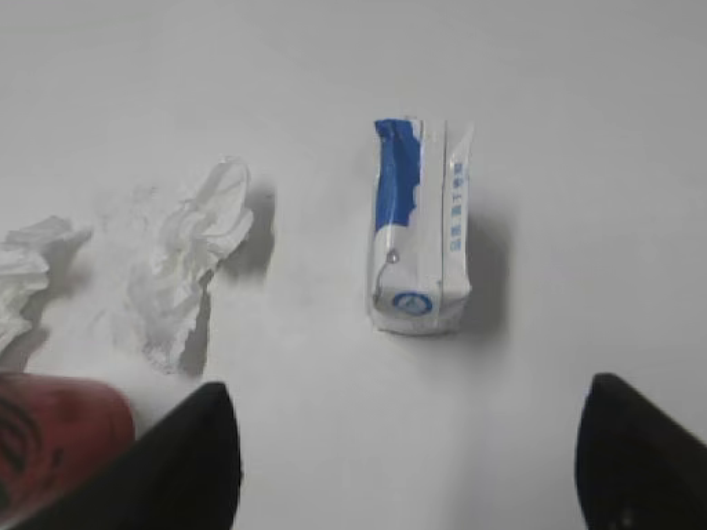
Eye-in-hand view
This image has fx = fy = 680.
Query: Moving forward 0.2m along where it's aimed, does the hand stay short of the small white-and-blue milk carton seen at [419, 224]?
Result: no
